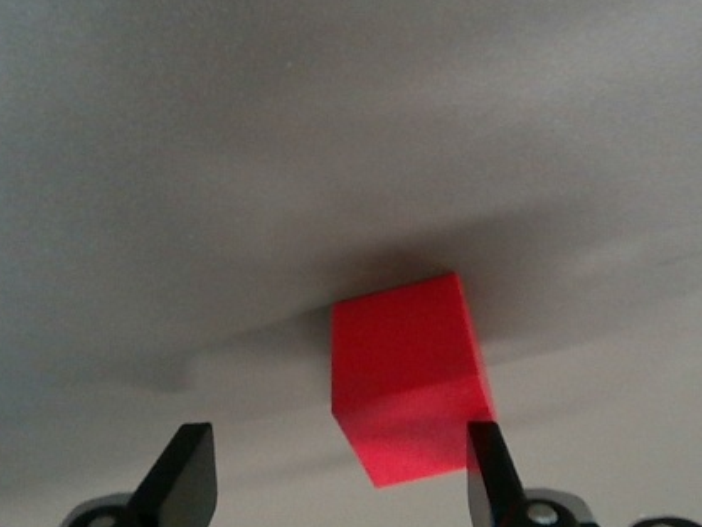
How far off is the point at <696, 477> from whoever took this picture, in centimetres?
Roughly 23.5 centimetres from the viewpoint.
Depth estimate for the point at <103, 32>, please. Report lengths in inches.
The point at <103, 32> sits about 5.0 inches away.
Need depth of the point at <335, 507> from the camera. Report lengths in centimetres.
Approximately 24.4 centimetres.
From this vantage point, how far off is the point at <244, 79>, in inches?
Approximately 5.2 inches.
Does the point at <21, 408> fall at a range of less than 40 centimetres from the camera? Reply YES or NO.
YES.
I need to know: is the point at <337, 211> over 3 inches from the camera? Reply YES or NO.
YES.
